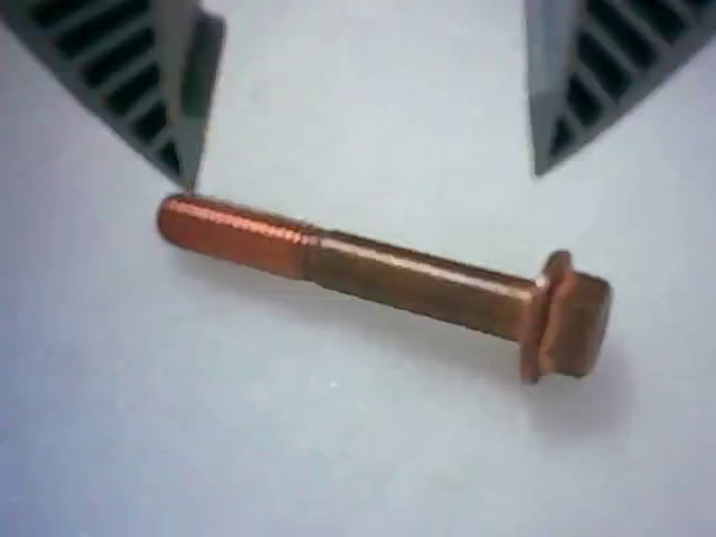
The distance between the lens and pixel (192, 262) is 0.211m.
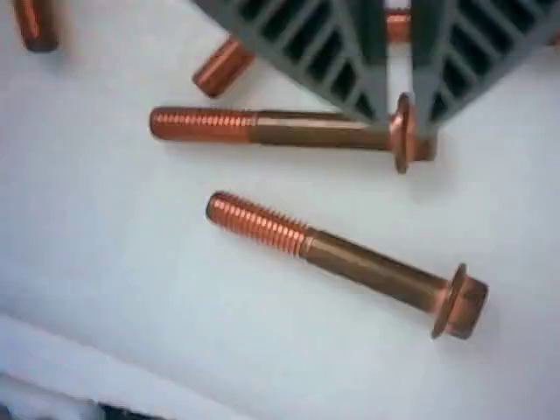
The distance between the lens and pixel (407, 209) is 0.223m.
